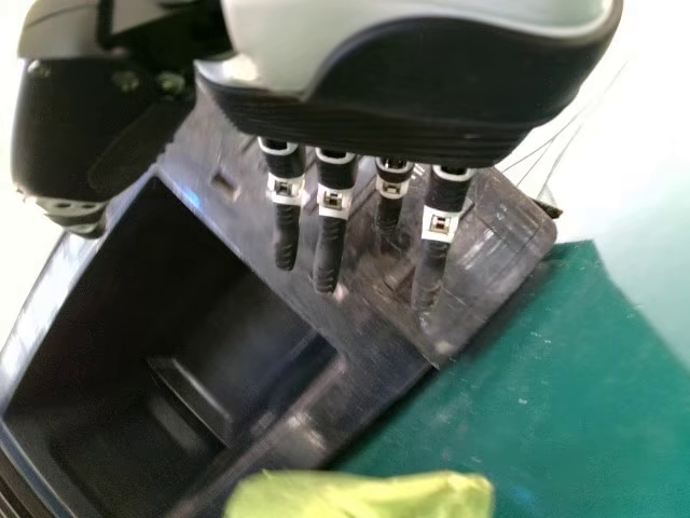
Which is nearer to the camera, would you say: pixel 538,218 or pixel 81,433?
Pixel 538,218
How long would a straight line from pixel 376,302 to pixel 538,218 be? In centimeters, please.
10.1cm
Next, the distance between pixel 474,277 and pixel 400,339. In centimeters, please.
5.6cm
Estimate how far pixel 206,118 lies from pixel 81,433 in the physical scene. In centimeters, please.
37.6cm
what is distance of pixel 206,118 to the camera
In centimeters, please.
23.9cm
In this picture, how far from the camera is pixel 292,458? In centimeters, please.
22.8cm
